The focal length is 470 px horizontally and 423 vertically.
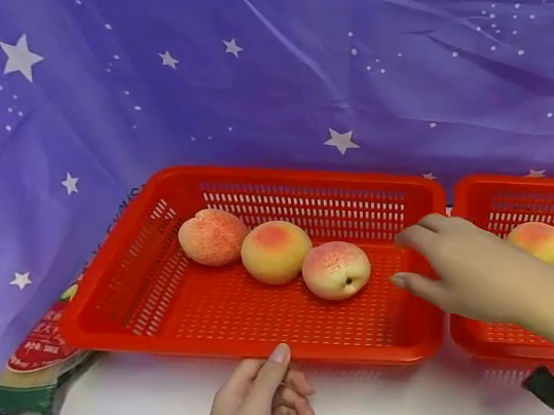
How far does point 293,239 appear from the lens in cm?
55.7

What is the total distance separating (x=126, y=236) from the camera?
1.843ft

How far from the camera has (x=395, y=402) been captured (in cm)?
45.8

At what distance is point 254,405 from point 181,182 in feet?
1.118

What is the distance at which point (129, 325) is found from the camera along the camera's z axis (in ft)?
1.763

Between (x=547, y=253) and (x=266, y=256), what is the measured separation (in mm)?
321

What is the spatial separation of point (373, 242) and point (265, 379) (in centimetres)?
28.4

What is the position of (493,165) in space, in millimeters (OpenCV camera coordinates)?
(262, -63, 553)

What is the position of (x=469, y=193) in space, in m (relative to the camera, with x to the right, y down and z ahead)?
(0.215, -0.022, 0.514)

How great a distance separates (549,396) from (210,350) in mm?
363

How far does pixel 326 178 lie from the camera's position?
59.4cm

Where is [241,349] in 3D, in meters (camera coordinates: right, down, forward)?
(-0.040, 0.175, 0.540)

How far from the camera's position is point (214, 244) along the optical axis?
59.2 centimetres

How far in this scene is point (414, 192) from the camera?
54.9cm

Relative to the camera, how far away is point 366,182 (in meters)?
0.574

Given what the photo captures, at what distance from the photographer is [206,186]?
0.637 metres
